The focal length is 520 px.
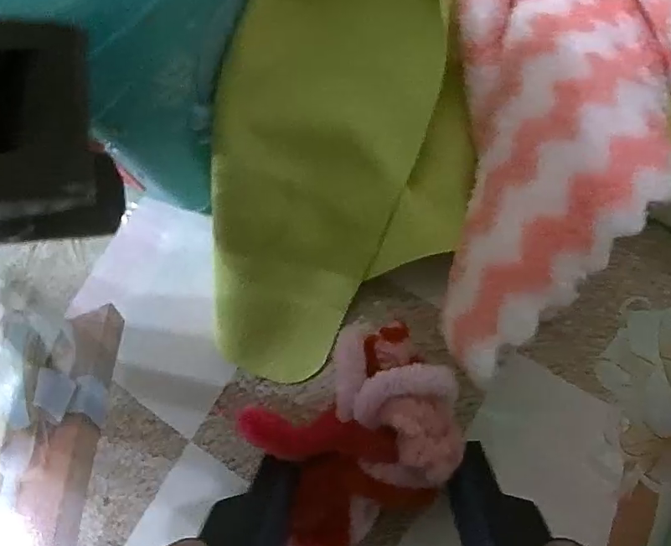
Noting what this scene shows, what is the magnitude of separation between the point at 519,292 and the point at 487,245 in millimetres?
14

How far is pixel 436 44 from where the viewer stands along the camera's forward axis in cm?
12.9

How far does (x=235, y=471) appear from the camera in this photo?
0.130 m

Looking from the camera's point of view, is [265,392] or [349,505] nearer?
[349,505]

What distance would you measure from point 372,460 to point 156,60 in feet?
0.322

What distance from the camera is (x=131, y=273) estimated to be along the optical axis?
0.155m

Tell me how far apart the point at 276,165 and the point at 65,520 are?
0.400 ft

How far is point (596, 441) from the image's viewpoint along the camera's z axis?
12.1 cm

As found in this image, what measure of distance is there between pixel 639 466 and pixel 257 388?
0.358 feet

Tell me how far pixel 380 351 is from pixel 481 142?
5.9 centimetres

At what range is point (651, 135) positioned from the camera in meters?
0.094

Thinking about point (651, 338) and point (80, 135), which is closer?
point (80, 135)

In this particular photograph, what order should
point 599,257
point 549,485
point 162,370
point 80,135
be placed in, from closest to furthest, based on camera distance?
point 80,135
point 599,257
point 549,485
point 162,370

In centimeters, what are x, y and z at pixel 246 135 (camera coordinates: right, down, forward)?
(-2.2, -3.5, 12.5)

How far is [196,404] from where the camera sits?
138 mm

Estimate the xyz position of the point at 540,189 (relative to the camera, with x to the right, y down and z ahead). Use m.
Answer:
(0.042, -0.018, 0.101)

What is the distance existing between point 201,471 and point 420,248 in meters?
0.084

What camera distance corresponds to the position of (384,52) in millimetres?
128

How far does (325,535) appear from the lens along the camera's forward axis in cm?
11.0

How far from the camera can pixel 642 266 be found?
135mm

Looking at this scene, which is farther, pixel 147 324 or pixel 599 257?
pixel 147 324

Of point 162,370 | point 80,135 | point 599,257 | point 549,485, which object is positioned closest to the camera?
point 80,135

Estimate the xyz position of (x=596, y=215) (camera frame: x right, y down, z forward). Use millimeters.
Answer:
(53, -12, 95)
